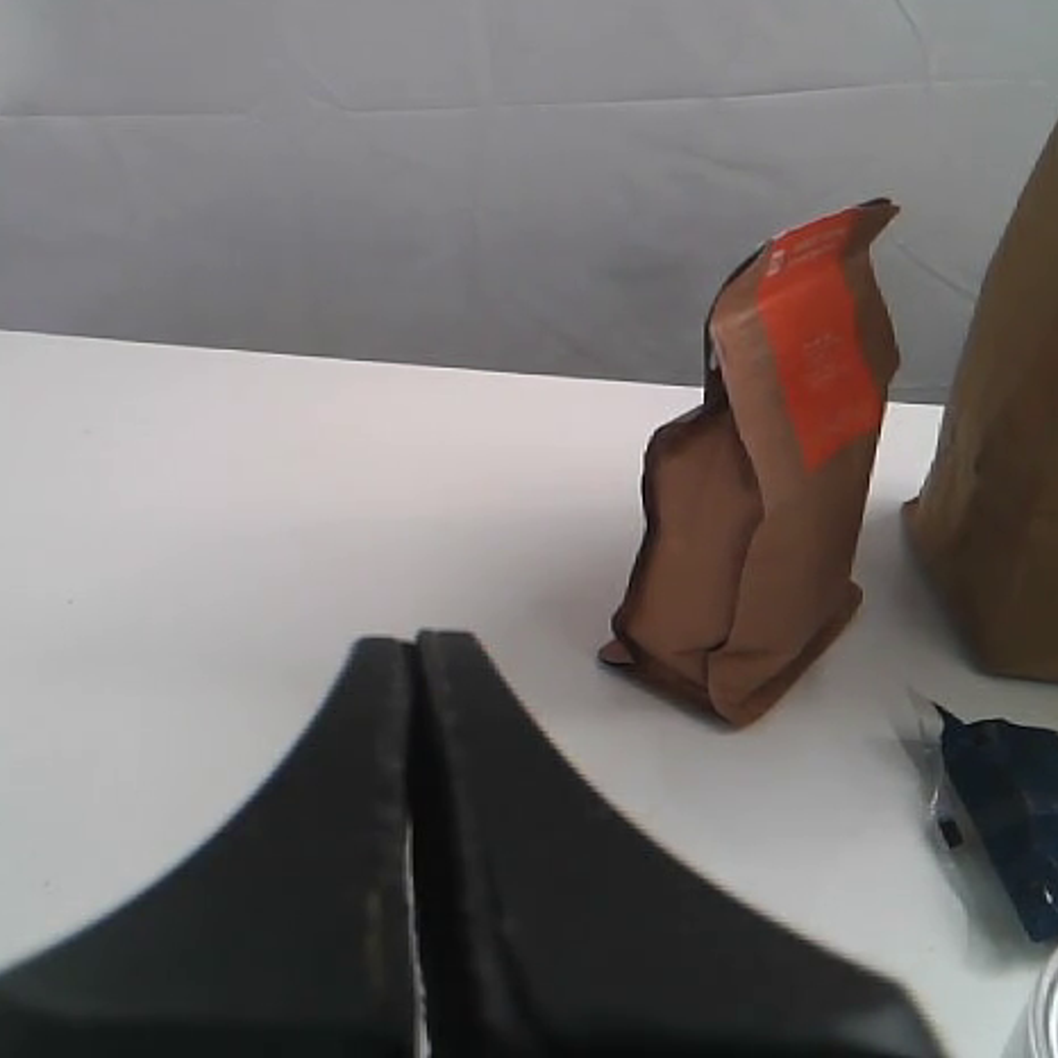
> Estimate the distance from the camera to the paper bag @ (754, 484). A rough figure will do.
365 mm.
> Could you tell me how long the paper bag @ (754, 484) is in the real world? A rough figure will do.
172 mm.
